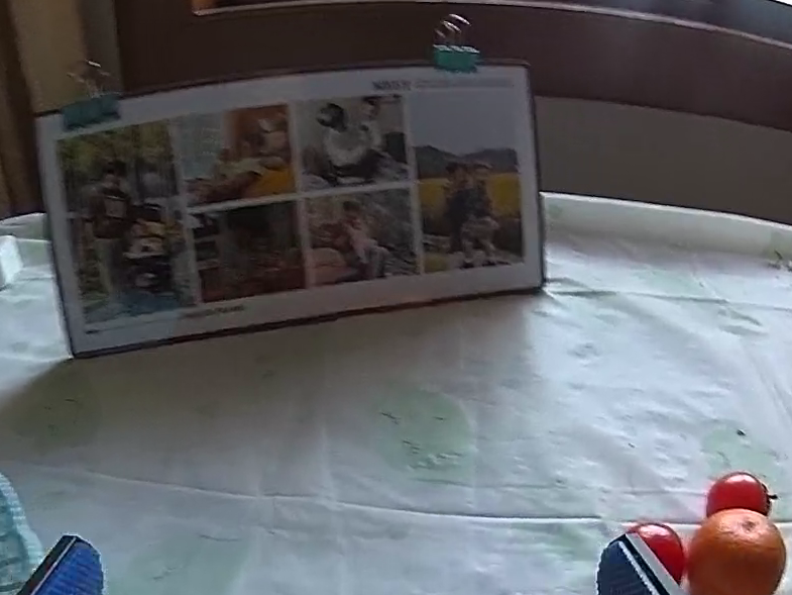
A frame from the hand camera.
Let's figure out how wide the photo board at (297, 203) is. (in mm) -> 140 mm.
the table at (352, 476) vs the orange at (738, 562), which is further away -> The table.
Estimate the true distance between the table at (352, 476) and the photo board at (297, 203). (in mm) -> 163 mm.
